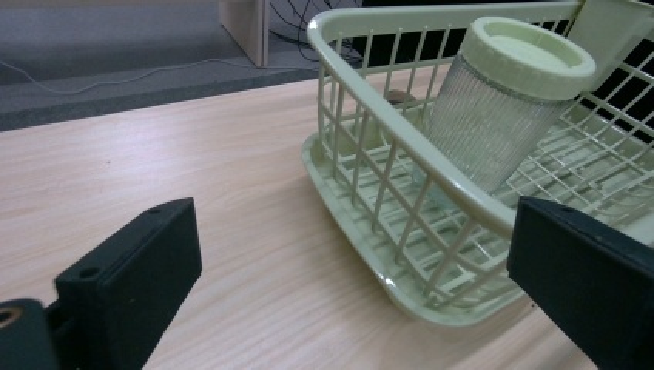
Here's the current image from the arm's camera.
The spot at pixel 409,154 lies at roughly 149 mm from the camera.
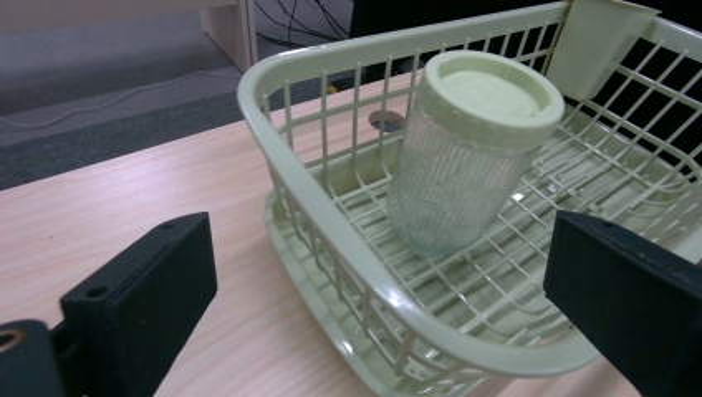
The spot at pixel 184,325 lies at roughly 79 mm from the camera.
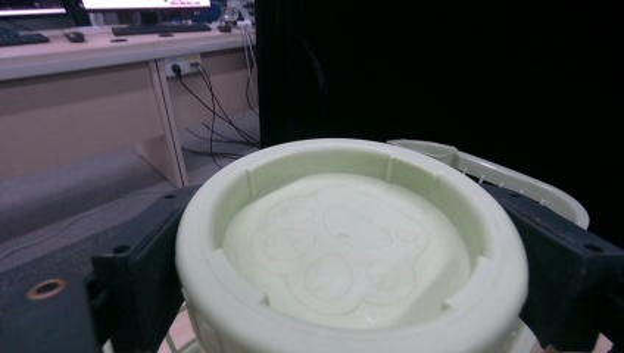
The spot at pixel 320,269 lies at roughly 76 mm from the camera.
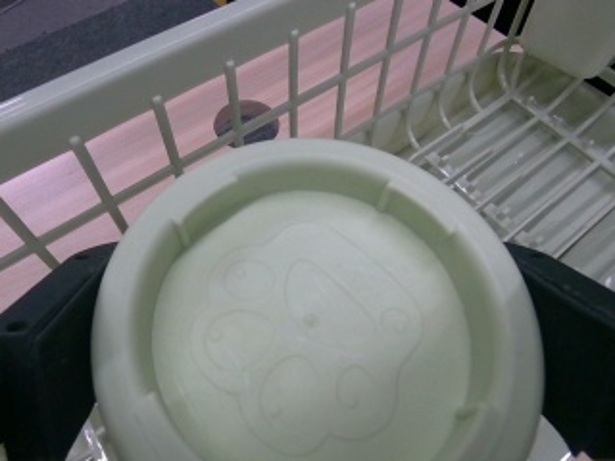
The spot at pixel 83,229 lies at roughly 259 mm from the camera.
